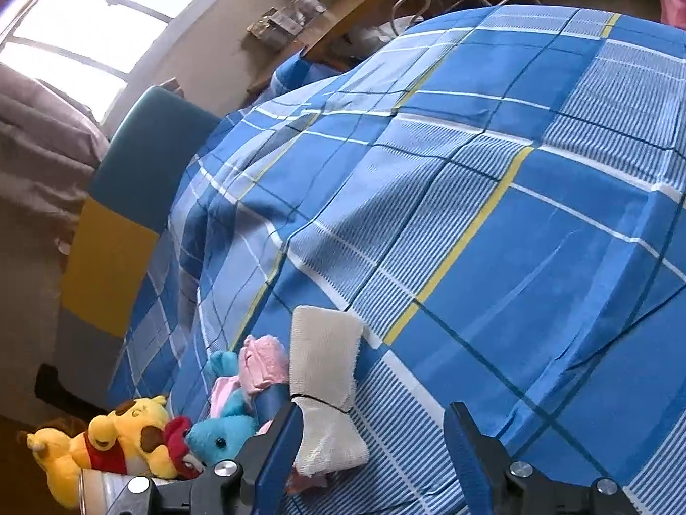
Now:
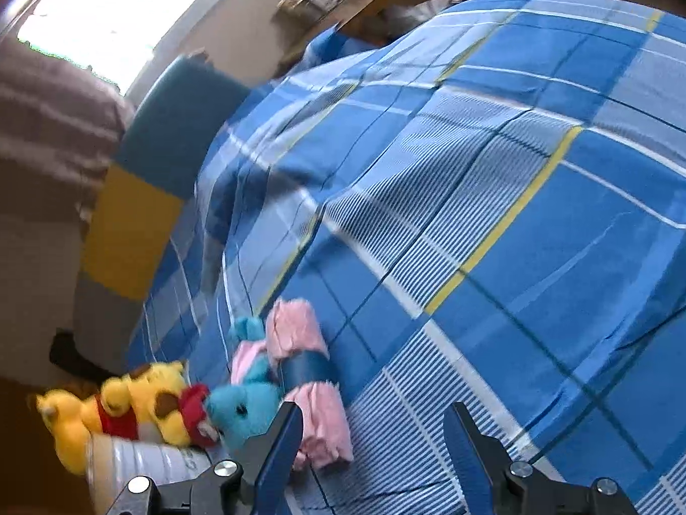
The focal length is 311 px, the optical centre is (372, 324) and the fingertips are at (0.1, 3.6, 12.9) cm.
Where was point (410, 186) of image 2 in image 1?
[367, 219]
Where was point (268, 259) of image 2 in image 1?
[239, 294]
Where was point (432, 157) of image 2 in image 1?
[387, 188]
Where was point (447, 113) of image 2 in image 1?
[403, 142]
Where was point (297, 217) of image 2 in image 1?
[264, 251]
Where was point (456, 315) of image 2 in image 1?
[413, 344]
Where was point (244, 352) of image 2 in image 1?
[221, 387]
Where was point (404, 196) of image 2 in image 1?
[362, 229]
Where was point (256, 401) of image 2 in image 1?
[233, 434]
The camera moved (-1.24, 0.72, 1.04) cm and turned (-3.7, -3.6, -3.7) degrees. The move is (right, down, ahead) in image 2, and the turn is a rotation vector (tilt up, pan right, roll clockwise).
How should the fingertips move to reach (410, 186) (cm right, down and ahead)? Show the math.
Same point in image 1: (367, 219)
Lens distortion: too large to triangulate
Depth by eye ≈ 21.2 cm
Right of the camera ≈ 2.8 cm
Down from the camera ≈ -10.1 cm
Offset = (right, down, depth) - fingertips = (2.8, -10.1, 21.2) - (0.1, 3.6, 12.9) = (2.7, -13.7, 8.3) cm
Between the fingers? no
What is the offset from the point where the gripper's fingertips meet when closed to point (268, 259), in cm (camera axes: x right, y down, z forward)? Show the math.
Same point in image 1: (239, 294)
Lens distortion: small
Corrected for the turn = (239, 294) rotated by (3.7, 3.6, 3.7) degrees = (263, 267)
Shift in y = 267 - 259 = 8 px, too small to triangulate
Depth by eye ≈ 33.8 cm
Right of the camera ≈ -12.0 cm
Down from the camera ≈ -7.4 cm
Offset = (right, down, depth) - fingertips = (-12.0, -7.4, 33.8) - (0.1, 3.6, 12.9) = (-12.1, -11.0, 20.9) cm
Between the fingers? no
